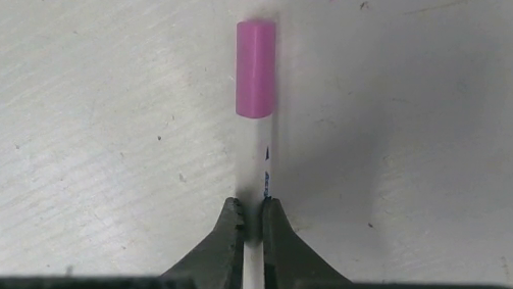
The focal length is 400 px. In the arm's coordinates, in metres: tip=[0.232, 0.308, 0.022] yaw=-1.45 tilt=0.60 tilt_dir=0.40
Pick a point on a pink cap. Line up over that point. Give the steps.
Pink cap: pixel (256, 34)
Going straight down, the gripper lands at: (257, 202)
Offset right in the image ≈ 0.001 m
Offset up in the image ≈ 0.062 m
Image right, in the arm's axes = (cos(yaw), sin(yaw)) = (cos(-1.45), sin(-1.45)) = (0.121, -0.993)
Image up, in the arm's axes = (-sin(yaw), cos(yaw)) = (0.993, 0.121)
Move = offset right × image right + offset up × image up = 0.001 × (0.121, -0.993) + 0.062 × (0.993, 0.121) = (0.062, 0.007) m
Goal = tip + move = (0.232, 0.308) + (0.062, 0.007) = (0.294, 0.315) m
Distance to move = √(0.062² + 0.007²) = 0.062 m
Lined up before the move (within 0.02 m)? 0.062 ≥ 0.02, so no
